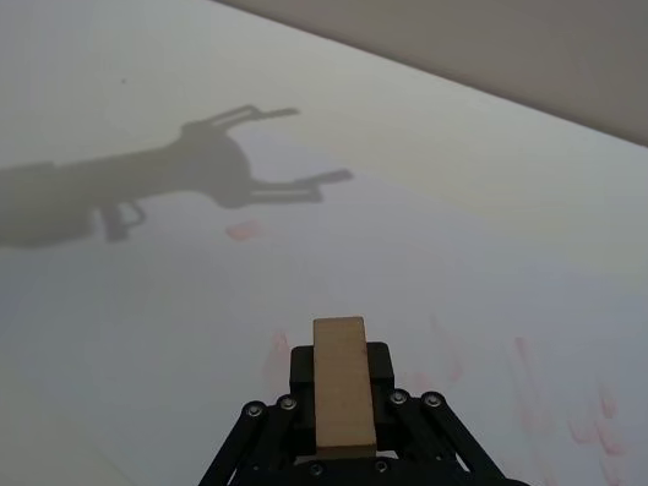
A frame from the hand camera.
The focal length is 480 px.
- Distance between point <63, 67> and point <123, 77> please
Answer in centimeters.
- 5.2 centimeters
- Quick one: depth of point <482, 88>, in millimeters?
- 412 millimeters
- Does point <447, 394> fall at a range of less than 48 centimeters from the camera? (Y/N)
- Y
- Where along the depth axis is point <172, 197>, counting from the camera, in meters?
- 0.278 meters
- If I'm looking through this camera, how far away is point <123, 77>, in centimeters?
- 37.9 centimeters
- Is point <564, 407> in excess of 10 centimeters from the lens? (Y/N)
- Y
